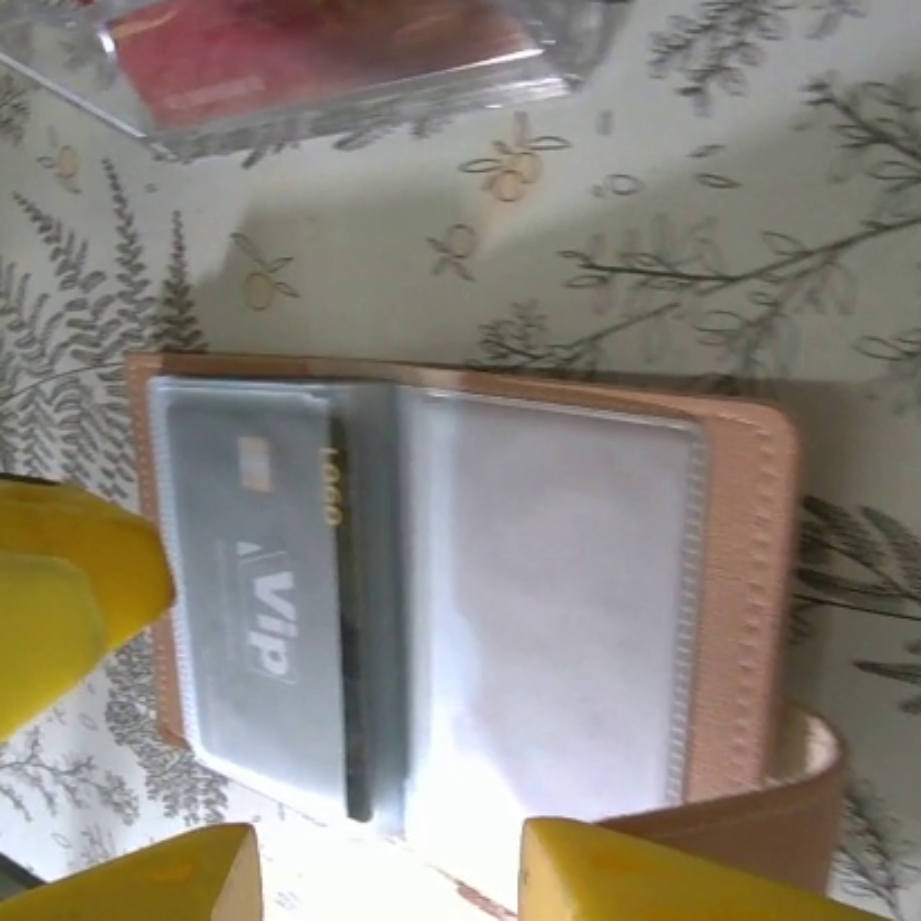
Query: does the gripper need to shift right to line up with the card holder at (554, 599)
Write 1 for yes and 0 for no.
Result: 1
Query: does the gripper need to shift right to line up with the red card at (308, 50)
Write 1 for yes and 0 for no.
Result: 0
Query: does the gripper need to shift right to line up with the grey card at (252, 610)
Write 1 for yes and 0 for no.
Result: 0
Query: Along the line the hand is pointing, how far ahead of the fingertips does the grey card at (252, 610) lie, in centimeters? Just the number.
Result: 9.7
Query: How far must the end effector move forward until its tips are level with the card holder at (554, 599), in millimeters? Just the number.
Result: 56
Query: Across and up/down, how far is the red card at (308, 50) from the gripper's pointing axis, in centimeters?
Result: left: 1.3; up: 8.3
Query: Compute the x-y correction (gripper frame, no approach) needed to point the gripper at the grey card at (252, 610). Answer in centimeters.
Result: left: 2.9; down: 2.5
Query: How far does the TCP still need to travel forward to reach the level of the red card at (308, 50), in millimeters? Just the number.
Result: 96
